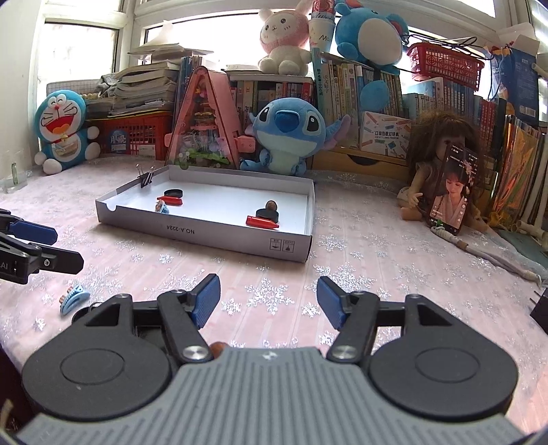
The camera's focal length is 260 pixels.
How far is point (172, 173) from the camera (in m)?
0.512
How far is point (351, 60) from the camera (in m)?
0.538
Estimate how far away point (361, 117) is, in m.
0.545
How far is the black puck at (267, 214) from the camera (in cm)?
39.6
